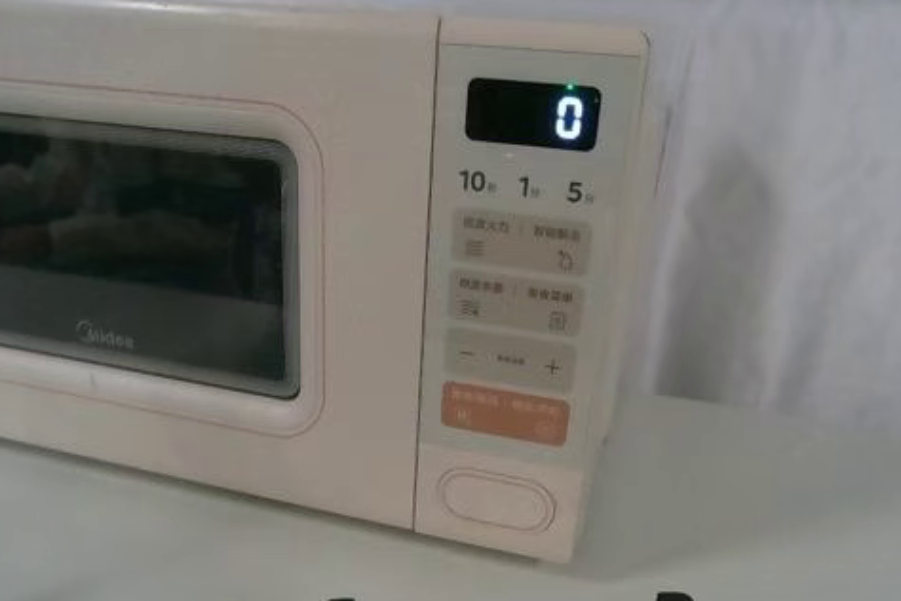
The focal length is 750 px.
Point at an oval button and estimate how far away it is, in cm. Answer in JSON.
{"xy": [481, 497], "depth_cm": 36.0}
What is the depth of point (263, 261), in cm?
35.2
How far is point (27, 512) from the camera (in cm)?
38.7
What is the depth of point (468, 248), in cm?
31.6
